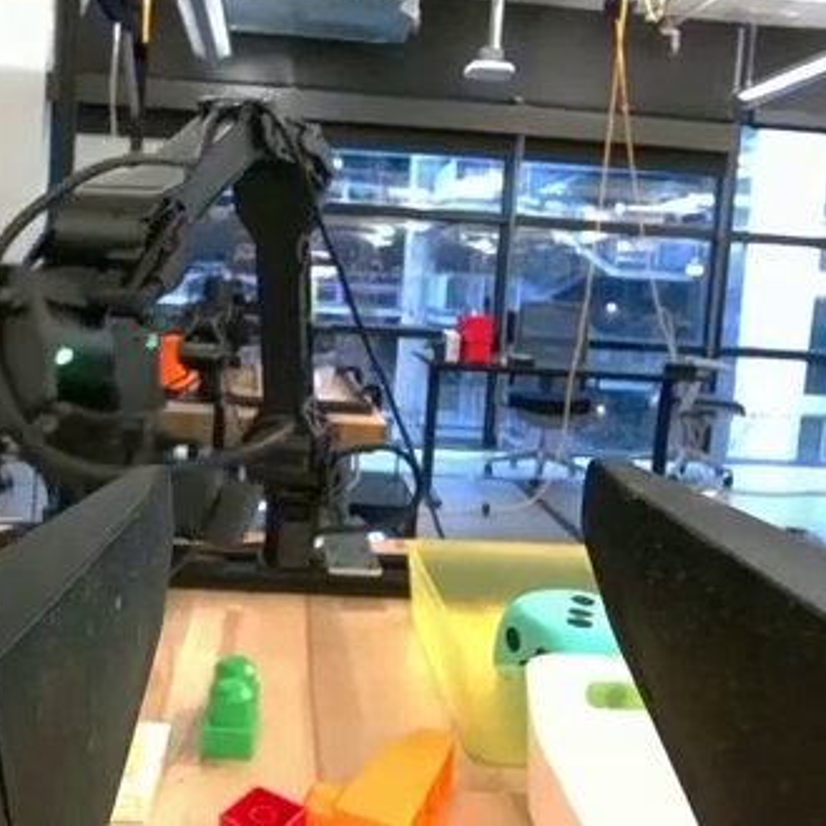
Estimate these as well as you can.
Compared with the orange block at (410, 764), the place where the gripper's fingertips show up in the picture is higher.
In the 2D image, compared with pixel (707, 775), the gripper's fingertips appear higher.
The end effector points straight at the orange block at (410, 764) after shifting 3.8 centimetres to the right and 30.0 centimetres down.
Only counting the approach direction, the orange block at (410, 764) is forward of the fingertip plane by 24.4 centimetres.
